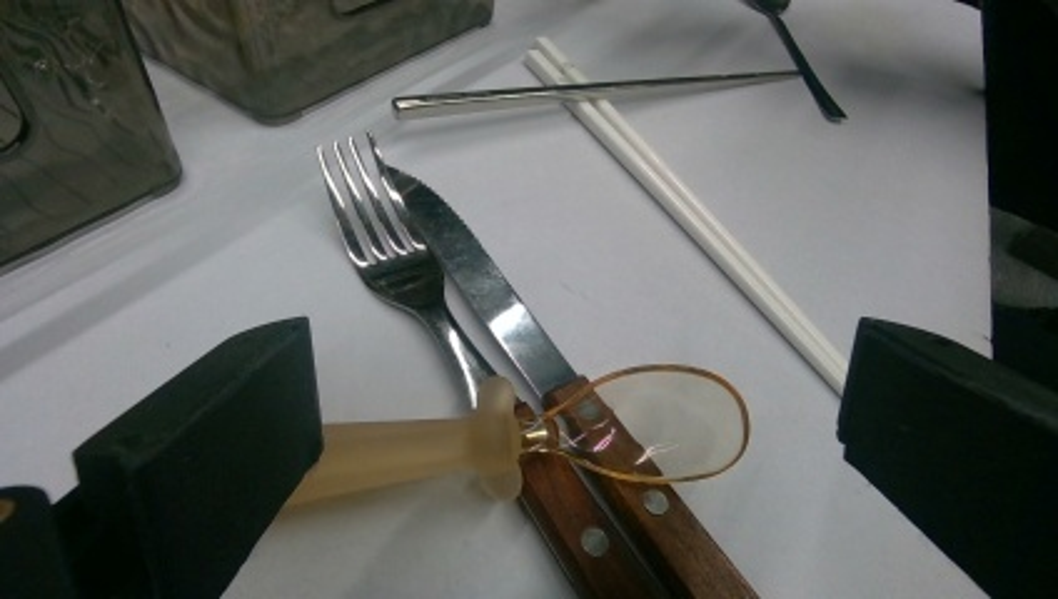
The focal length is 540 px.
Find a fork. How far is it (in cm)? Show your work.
Position in the image: (395, 263)
Endpoints: (371, 289), (434, 257)
Size in pixels = √((434 - 371)² + (289 - 257)²) = 71 px
Real size ≈ 2.2 cm
Distance from the camera = focal length × real size / size in pixels = 540 × 2.2 / 71 = 16.7 cm
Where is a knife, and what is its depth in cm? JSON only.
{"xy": [684, 557], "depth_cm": 11.3}
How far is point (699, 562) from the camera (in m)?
0.113
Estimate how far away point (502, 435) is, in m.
0.116
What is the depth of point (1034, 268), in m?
1.285
